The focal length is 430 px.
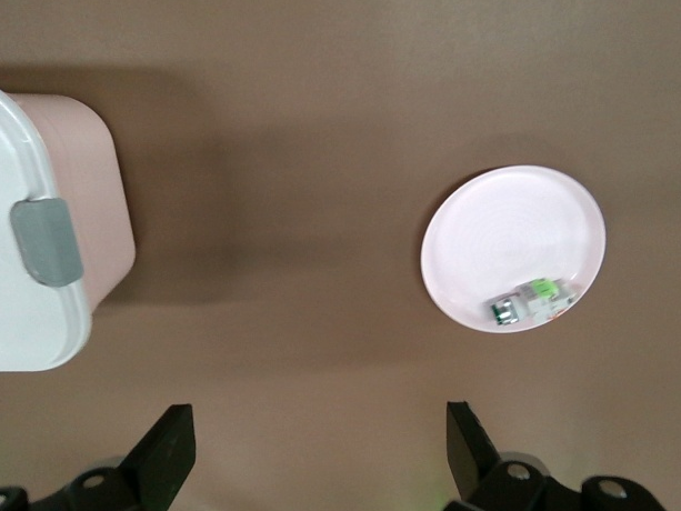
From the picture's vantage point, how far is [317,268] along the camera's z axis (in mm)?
478

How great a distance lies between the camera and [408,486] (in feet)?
1.946

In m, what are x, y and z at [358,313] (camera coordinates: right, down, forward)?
(0.021, 0.067, 0.495)

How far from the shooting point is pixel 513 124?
405 mm

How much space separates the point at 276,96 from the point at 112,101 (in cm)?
16.3

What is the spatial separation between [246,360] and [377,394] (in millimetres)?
168

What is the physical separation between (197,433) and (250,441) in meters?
0.073

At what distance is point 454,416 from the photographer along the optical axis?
13.7 centimetres

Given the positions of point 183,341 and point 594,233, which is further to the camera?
point 183,341

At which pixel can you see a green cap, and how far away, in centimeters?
(533, 300), 43.5 centimeters

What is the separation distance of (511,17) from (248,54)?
0.784ft

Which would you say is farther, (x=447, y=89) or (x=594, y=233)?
(x=594, y=233)

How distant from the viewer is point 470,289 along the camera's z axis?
46.9 cm

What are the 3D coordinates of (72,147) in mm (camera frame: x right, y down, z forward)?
(-225, -91, 363)

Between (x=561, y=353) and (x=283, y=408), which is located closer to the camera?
(x=561, y=353)

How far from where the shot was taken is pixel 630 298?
18.22 inches

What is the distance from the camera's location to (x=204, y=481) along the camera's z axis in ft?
2.030

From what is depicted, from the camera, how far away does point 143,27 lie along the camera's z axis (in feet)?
1.304

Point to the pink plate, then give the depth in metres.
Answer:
[513, 226], 0.438 metres
